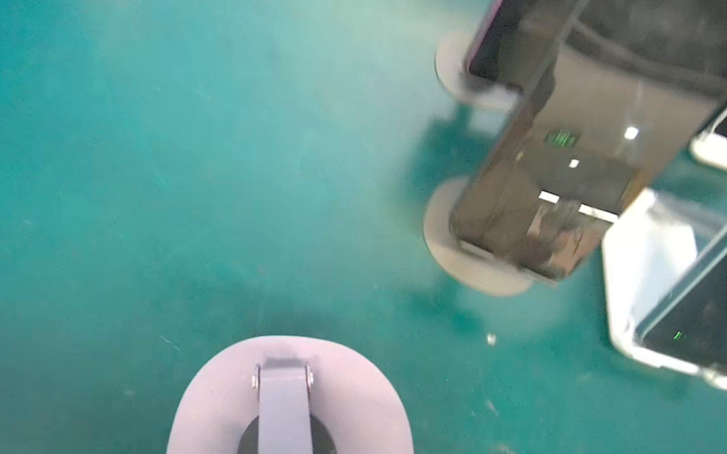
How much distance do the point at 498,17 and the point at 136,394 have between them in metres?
0.31

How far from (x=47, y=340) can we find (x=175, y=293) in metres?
0.07

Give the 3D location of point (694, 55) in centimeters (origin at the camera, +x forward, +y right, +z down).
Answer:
(19.5, 12.0, -5.8)

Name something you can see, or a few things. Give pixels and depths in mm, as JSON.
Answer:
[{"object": "grey oval-based metal phone stand", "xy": [212, 445], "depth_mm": 119}, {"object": "scuffed green mat", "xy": [17, 185], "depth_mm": 228}]

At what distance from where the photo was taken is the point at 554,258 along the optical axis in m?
0.23

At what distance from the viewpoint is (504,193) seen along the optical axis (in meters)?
0.22

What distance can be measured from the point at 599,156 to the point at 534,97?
3.8 centimetres

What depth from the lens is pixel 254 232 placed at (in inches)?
10.23

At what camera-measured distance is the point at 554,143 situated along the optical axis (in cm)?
21.2

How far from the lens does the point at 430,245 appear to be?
29.3 centimetres

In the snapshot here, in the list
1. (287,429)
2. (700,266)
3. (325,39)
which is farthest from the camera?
(325,39)

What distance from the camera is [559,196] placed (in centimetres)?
22.1

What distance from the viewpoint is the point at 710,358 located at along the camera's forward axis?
10.27 inches

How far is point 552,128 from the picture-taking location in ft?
0.69

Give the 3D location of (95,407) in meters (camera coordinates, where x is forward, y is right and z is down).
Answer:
(0.184, -0.135, 0.085)

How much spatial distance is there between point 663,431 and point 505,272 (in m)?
0.12

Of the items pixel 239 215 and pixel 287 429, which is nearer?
pixel 287 429

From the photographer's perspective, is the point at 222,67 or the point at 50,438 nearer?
the point at 50,438
